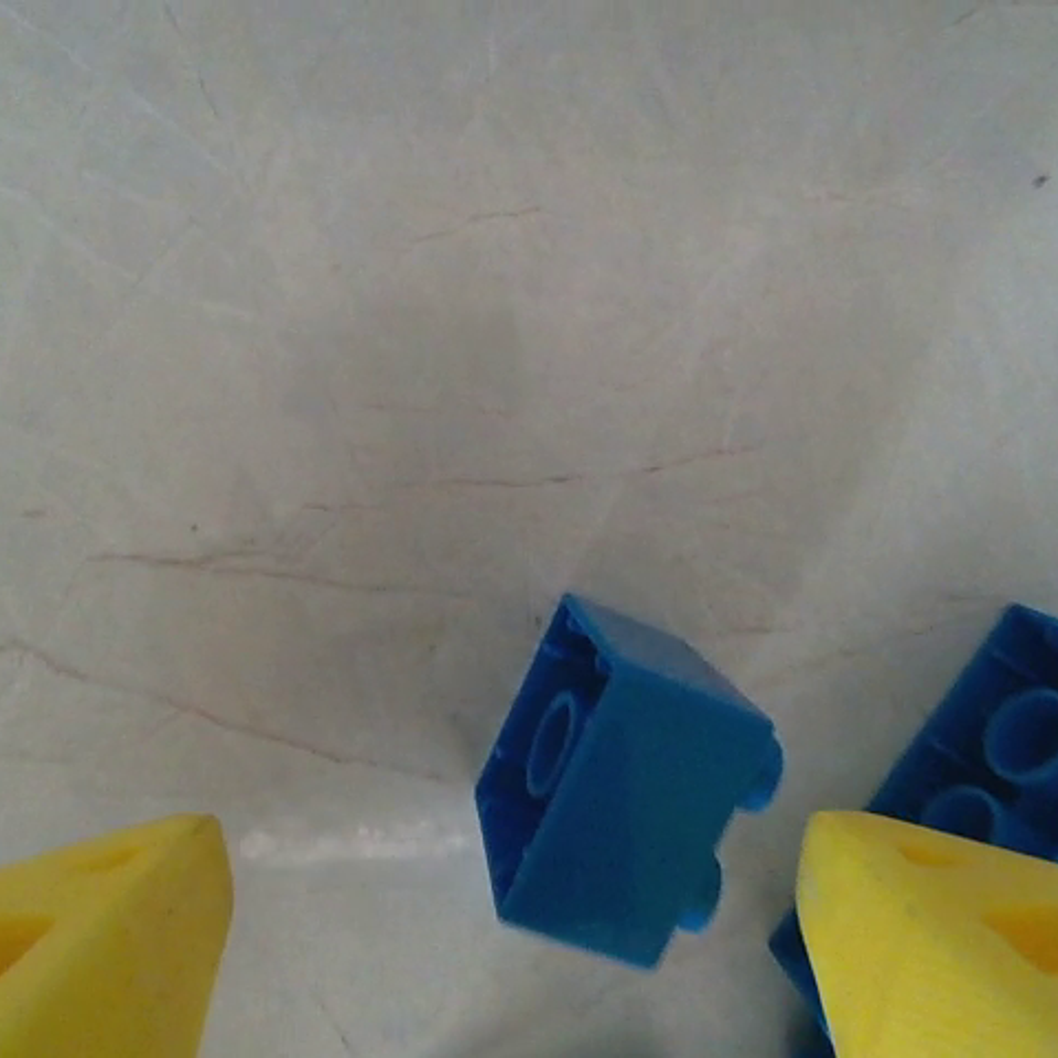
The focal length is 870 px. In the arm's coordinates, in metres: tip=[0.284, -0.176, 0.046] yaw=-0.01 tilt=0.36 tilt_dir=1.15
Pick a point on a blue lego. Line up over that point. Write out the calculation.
Blue lego: pixel (618, 781)
Going straight down, the gripper lands at: (512, 859)
Offset right in the image ≈ 0.011 m
Offset up in the image ≈ 0.009 m
Image right, in the arm's axes = (cos(yaw), sin(yaw)) = (cos(-0.01), sin(-0.01)) = (1.000, -0.010)
Image up, in the arm's axes = (-sin(yaw), cos(yaw)) = (0.010, 1.000)
Move = offset right × image right + offset up × image up = 0.011 × (1.000, -0.010) + 0.009 × (0.010, 1.000) = (0.011, 0.009) m
Target = tip + move = (0.284, -0.176) + (0.011, 0.009) = (0.295, -0.167) m
Length of the move = √(0.011² + 0.009²) = 0.014 m
Lined up already (within 0.02 m)? 0.014 < 0.02, so yes
